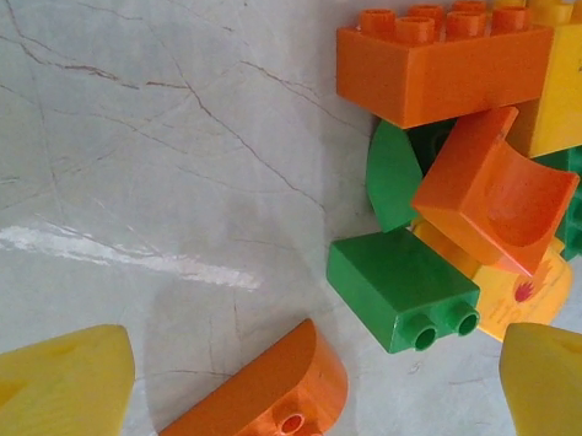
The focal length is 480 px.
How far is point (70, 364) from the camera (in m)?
0.07
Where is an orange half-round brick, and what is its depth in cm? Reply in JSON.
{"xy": [256, 405], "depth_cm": 15.3}
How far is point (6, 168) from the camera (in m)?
0.11
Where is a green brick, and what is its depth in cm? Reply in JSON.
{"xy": [403, 288], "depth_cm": 14.2}
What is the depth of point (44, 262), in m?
0.12
